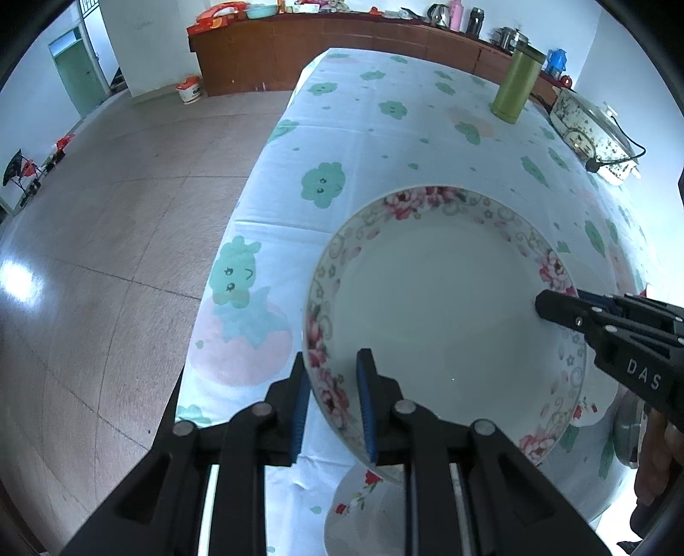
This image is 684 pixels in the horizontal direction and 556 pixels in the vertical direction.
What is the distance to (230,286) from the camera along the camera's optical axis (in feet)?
0.67

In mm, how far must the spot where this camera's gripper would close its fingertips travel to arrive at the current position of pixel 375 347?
22

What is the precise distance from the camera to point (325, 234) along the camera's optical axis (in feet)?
0.73

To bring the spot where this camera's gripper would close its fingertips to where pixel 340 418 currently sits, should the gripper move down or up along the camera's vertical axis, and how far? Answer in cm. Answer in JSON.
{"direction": "down", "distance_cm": 2.0}

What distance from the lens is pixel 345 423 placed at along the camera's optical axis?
10.4cm

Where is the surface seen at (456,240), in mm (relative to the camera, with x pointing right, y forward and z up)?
(77, 152, 33)

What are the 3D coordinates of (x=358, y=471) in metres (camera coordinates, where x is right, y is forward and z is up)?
(0.014, 0.130, -0.106)

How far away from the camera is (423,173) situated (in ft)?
0.85

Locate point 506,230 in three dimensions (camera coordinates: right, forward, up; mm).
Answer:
(115, 145, 42)

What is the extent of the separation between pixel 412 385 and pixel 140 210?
5.935ft

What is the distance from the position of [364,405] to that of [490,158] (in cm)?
36.3

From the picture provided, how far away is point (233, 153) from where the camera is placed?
143.1 centimetres

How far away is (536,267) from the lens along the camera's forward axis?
0.453 feet

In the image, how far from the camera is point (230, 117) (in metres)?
1.62

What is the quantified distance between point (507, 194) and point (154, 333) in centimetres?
133.1

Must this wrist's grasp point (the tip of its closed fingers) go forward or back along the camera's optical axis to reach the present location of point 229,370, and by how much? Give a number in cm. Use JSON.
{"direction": "forward", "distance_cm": 4.8}

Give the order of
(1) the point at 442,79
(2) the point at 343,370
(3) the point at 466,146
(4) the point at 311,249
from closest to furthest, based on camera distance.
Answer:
(2) the point at 343,370 → (4) the point at 311,249 → (3) the point at 466,146 → (1) the point at 442,79

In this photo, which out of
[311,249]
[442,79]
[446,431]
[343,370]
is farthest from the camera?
[442,79]

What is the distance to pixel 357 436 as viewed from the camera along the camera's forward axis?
10.3 centimetres

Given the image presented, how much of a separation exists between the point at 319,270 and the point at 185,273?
48.30 inches

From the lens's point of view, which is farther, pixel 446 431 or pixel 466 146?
pixel 466 146

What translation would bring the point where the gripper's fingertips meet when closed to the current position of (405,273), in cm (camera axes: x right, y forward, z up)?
(4.0, 1.6, 4.6)

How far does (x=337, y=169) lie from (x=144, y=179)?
6.230 feet

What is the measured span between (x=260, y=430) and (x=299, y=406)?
1.8 cm

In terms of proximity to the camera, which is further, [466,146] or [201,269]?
[201,269]

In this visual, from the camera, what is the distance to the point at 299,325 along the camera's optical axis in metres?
0.19

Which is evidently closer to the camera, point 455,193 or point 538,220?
point 455,193
